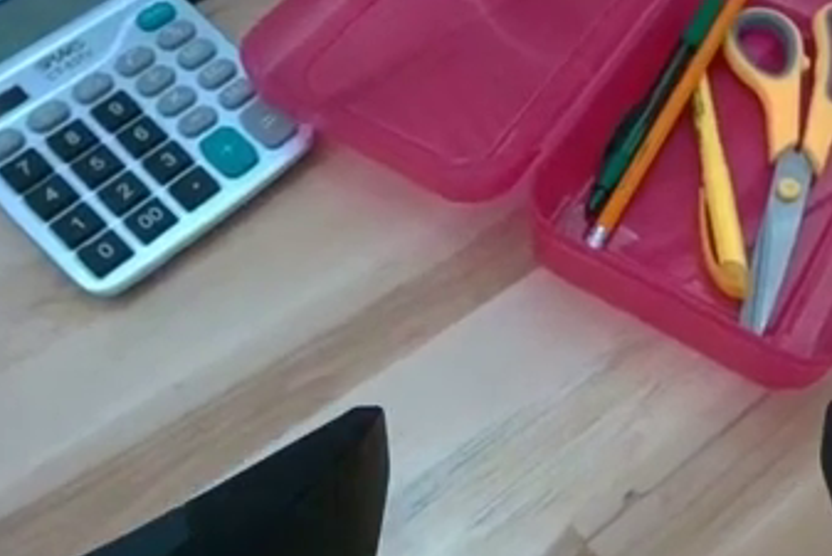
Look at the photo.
**Question:** Suppose a gust pushed the yellow-handled scissors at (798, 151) rightward in the camera's view. Would that bring it nearer to the grey calculator side to side?
**Answer:** No

**Question:** To crop this photo so the grey calculator stays in but the yellow-handled scissors is cut off, which side should I trim from, right or left?
**Answer:** Right

**Question:** If the image were displayed upside down on a monitor, which of the yellow-handled scissors or the grey calculator would a viewer see further down the screen?
**Answer:** The grey calculator

